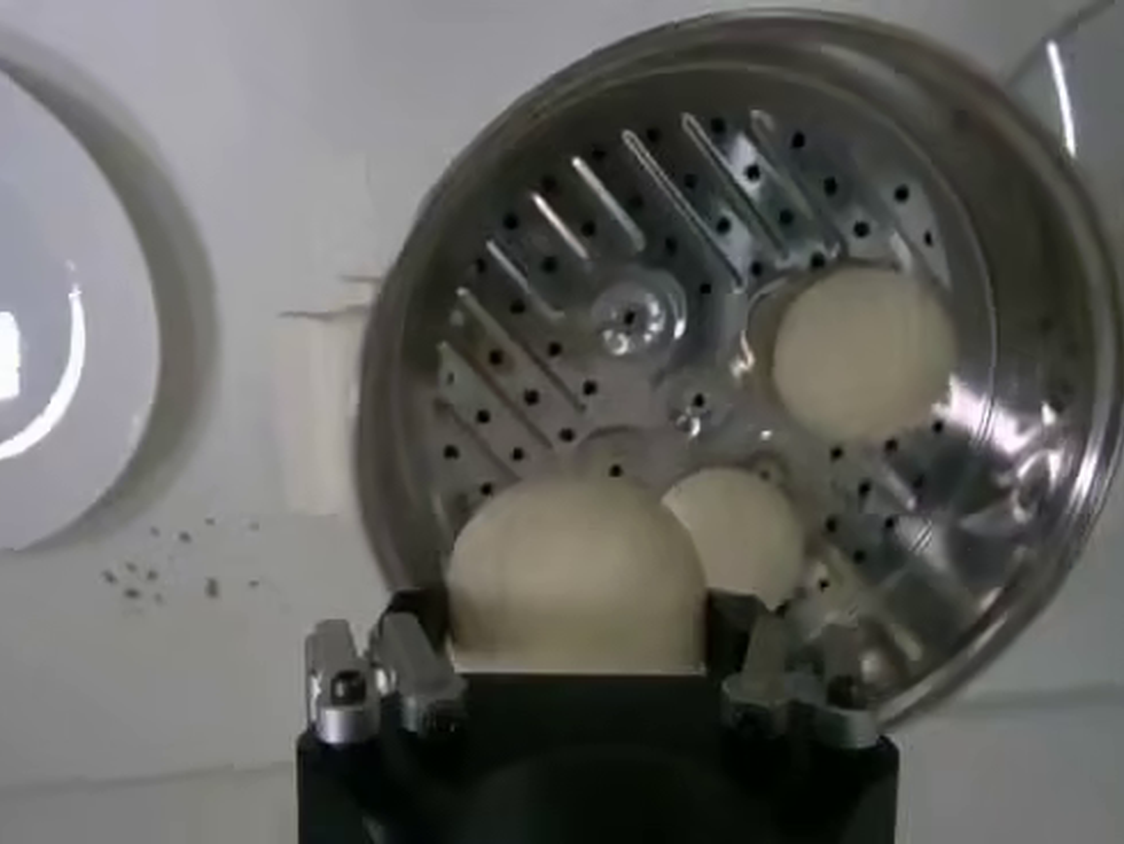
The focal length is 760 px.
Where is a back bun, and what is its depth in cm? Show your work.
Position in the image: (751, 528)
Edges: (710, 469), (780, 601)
Size in pixels = sqrt((780 - 710)**2 + (601 - 469)**2) = 149 px
Actual size ~ 6.8 cm
Depth = focal length * actual size / size in pixels = 760 * 6.8 / 149 = 34.7 cm
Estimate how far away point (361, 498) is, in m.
0.29
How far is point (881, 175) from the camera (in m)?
0.33
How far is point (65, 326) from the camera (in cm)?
46.3
